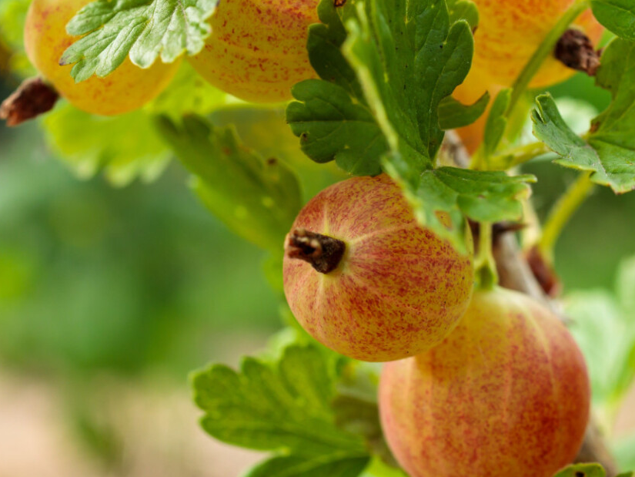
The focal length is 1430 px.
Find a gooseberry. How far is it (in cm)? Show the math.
Pixel: (488, 402)
Edges: (407, 471), (568, 334)
Size in pixels = sqrt((568 - 407)^2 + (471 - 334)^2) = 211 px
Physical size: about 1.8 cm
Depth = focal length * physical size / size in pixels = 1430 * 1.8 / 211 = 12.2 cm
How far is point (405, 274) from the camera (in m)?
0.111
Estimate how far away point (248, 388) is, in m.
0.140
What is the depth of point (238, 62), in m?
0.117
